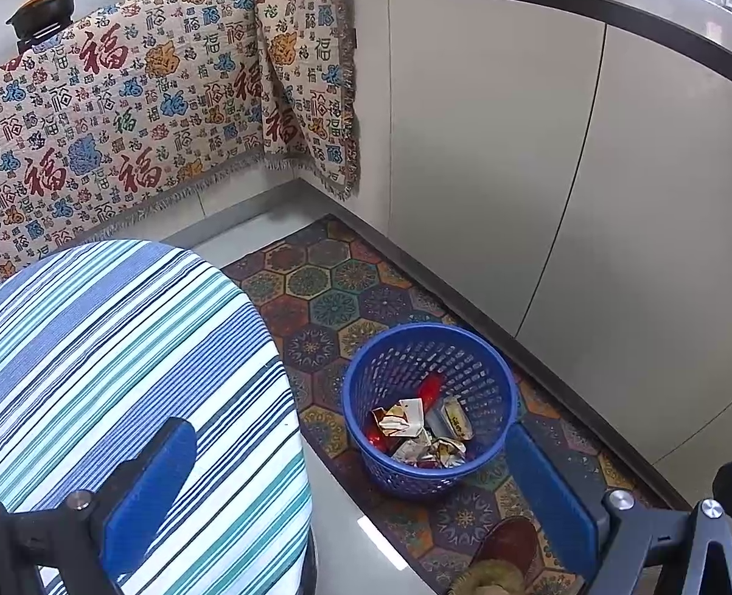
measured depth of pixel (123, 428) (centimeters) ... 24.4
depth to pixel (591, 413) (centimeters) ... 65.4
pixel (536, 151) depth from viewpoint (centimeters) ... 49.0
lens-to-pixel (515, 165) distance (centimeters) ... 53.9
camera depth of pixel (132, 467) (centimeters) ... 7.3
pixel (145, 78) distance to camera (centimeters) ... 66.3
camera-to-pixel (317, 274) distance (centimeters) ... 102.6
